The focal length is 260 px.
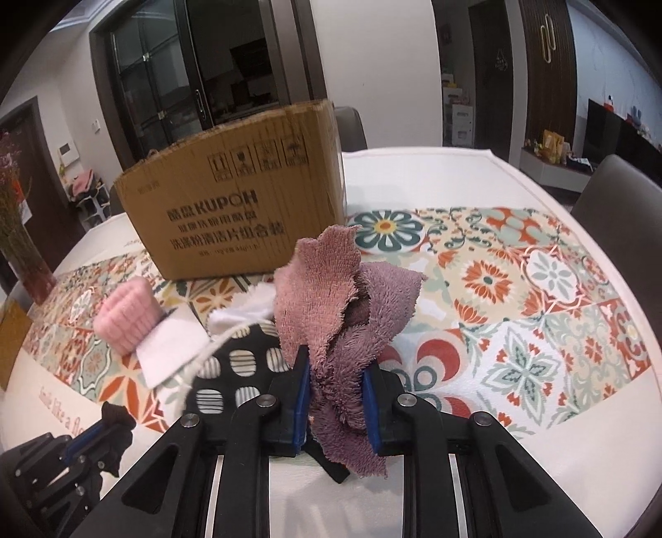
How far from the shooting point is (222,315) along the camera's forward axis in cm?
18.4

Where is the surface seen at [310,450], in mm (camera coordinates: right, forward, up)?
(-15, 134, -102)

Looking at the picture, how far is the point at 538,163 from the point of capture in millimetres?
1419

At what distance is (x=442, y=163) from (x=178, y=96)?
1.65 meters

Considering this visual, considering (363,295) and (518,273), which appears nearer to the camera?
(363,295)

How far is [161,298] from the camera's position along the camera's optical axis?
0.875 ft

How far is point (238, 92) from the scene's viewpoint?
2.70 m

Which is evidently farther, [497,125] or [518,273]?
[497,125]

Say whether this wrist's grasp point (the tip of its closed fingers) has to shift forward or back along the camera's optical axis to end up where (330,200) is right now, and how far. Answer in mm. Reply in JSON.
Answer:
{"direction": "forward", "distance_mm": 67}

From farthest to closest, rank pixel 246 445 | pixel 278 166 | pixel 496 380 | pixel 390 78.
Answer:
pixel 390 78 → pixel 278 166 → pixel 496 380 → pixel 246 445

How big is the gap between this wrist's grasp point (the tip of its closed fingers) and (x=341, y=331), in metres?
0.03

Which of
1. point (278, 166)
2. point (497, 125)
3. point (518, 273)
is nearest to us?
point (278, 166)

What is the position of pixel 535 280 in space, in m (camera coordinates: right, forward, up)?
(0.205, 0.202, 0.004)

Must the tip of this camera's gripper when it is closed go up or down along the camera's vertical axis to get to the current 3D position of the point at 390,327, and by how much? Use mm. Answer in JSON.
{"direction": "up", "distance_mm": 19}

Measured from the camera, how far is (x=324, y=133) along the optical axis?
16.3cm

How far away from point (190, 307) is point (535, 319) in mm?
341

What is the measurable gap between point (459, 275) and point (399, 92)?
1233 mm

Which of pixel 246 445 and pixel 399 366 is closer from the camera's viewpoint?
pixel 246 445

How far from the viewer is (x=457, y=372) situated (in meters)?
0.16

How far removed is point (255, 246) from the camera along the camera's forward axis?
23.3 centimetres

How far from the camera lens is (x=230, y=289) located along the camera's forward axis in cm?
25.7

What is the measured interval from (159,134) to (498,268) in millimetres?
1991

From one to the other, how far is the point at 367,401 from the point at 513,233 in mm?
292

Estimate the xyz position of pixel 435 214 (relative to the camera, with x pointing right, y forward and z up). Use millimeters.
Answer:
(130, 303, 90)

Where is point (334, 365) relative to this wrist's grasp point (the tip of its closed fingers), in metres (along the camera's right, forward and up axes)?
(-0.001, -0.026, 0.003)

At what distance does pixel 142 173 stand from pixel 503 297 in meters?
0.35

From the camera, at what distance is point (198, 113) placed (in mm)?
1128
